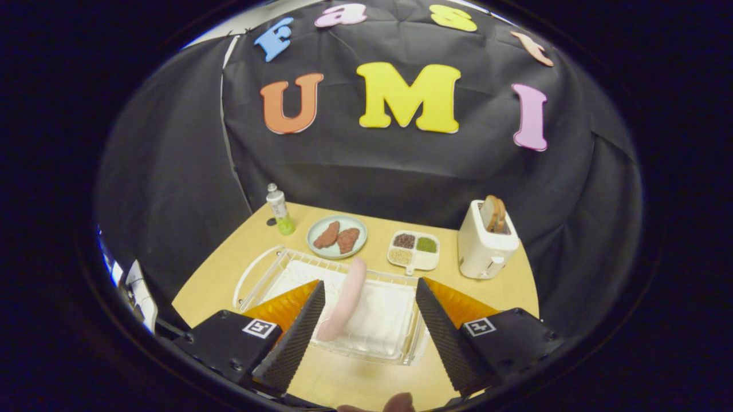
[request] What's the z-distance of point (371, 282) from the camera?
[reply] about 0.448 m
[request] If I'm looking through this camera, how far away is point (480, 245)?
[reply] about 0.388 m
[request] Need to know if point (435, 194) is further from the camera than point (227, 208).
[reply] no
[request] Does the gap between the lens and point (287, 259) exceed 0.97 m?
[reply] no
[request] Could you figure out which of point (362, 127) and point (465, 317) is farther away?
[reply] point (362, 127)
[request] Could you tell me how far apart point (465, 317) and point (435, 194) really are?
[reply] about 0.642 m
